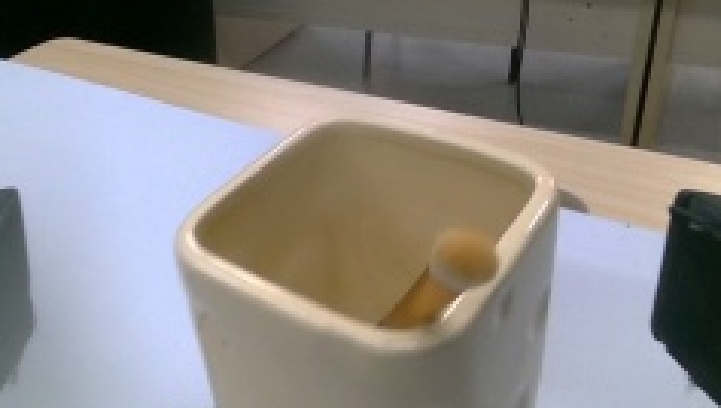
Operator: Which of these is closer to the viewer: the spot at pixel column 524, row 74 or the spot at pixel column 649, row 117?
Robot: spot at pixel column 649, row 117
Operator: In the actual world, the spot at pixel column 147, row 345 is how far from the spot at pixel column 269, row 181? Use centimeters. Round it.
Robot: 13
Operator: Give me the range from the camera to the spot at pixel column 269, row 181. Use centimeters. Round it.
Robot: 20
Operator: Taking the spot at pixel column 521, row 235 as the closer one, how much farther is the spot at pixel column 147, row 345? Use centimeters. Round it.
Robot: 12
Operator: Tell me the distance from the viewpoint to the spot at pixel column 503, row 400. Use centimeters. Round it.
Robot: 18
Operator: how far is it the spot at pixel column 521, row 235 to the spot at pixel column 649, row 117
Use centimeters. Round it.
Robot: 143
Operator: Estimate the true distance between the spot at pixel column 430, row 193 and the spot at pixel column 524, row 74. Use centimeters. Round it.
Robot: 175
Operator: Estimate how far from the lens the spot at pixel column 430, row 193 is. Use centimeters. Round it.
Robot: 21
